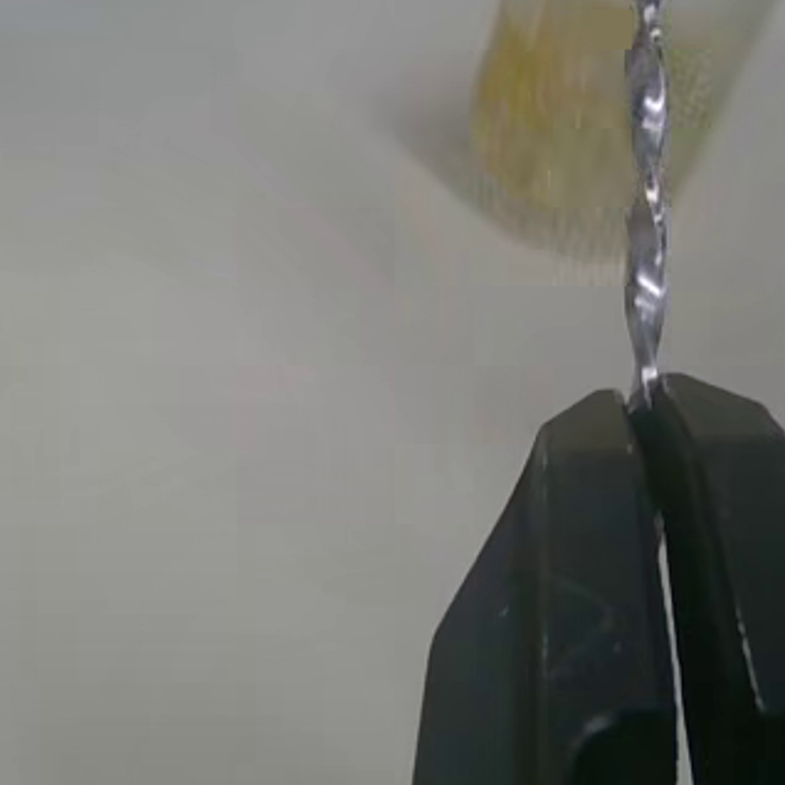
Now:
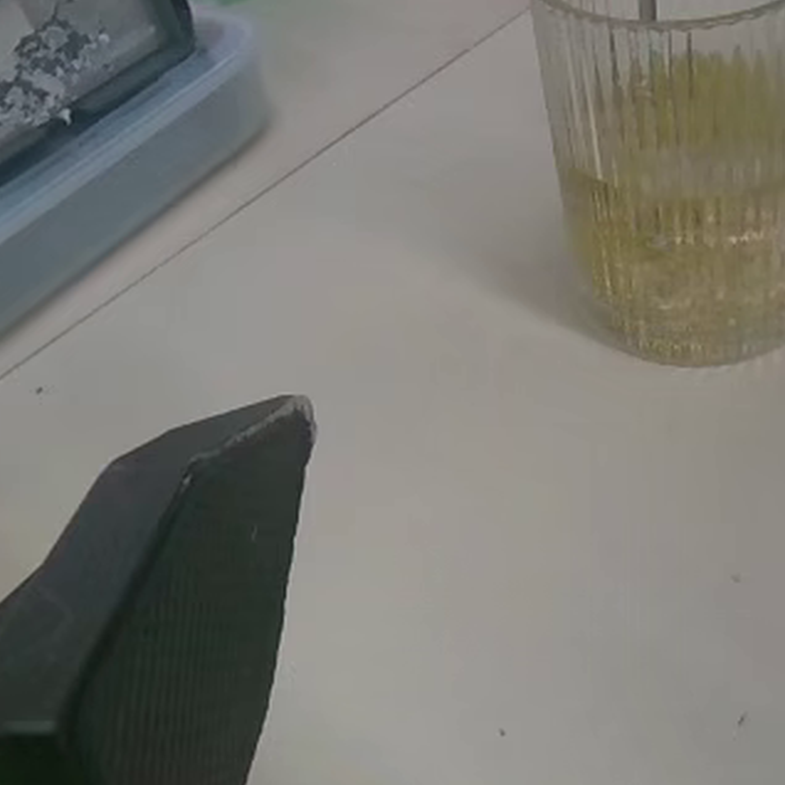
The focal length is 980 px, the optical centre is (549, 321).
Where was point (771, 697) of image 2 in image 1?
hidden
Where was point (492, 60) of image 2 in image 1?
out of view
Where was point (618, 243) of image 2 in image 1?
[517, 113]
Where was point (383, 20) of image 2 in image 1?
out of view
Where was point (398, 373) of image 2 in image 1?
[269, 160]
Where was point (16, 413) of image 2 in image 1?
out of view
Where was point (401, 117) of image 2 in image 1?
out of view
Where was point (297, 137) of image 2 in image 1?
out of view
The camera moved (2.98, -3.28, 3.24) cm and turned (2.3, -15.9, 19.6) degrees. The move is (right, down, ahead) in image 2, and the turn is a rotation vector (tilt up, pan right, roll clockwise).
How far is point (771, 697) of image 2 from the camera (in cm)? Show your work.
In image 1: hidden, so can't triangulate
Estimated depth ~ 18.1 cm
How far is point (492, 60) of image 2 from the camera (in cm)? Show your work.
In image 1: out of view, so can't triangulate
Estimated depth ~ 37.6 cm
